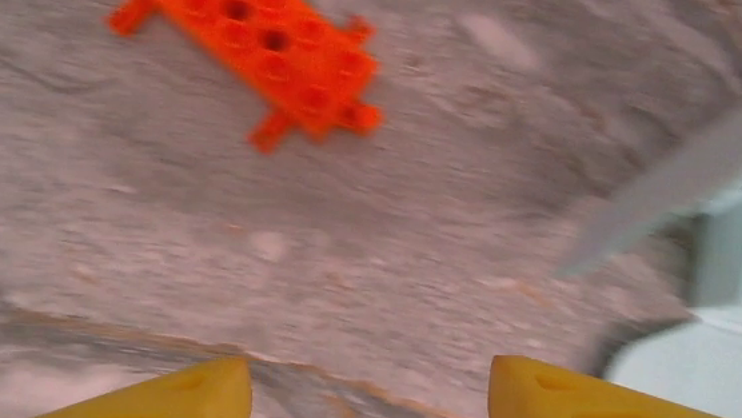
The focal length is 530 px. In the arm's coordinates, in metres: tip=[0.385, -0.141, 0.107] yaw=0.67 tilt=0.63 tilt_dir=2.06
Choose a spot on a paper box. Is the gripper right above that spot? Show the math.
Paper box: at (722, 337)
Where the gripper would land: (336, 337)
Error right in the image ~ 0.142 m
Error up in the image ~ -0.003 m
Image right, in the arm's axes = (cos(yaw), sin(yaw)) = (cos(0.67), sin(0.67)) = (0.784, 0.621)
Image up, in the arm's axes = (-sin(yaw), cos(yaw)) = (-0.621, 0.784)
Move = error right * image right + error up * image up = 0.142 * (0.784, 0.621) + (-0.003) * (-0.621, 0.784) = (0.113, 0.086) m
Goal = tip + move = (0.385, -0.141) + (0.113, 0.086) = (0.498, -0.055) m
Length of the move = sqrt(0.113**2 + 0.086**2) = 0.142 m
Lined up (within 0.02 m)? 0.142 >= 0.02, so no
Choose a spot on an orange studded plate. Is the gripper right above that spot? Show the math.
Orange studded plate: at (238, 15)
Where the gripper would land: (336, 337)
Error right in the image ~ -0.035 m
Error up in the image ~ 0.107 m
Image right, in the arm's axes = (cos(yaw), sin(yaw)) = (cos(0.67), sin(0.67)) = (0.784, 0.621)
Image up, in the arm's axes = (-sin(yaw), cos(yaw)) = (-0.621, 0.784)
Move = error right * image right + error up * image up = -0.035 * (0.784, 0.621) + 0.107 * (-0.621, 0.784) = (-0.094, 0.062) m
Goal = tip + move = (0.385, -0.141) + (-0.094, 0.062) = (0.291, -0.079) m
Length of the move = sqrt((-0.094)**2 + 0.062**2) = 0.113 m
Lined up (within 0.02 m)? 0.113 >= 0.02, so no
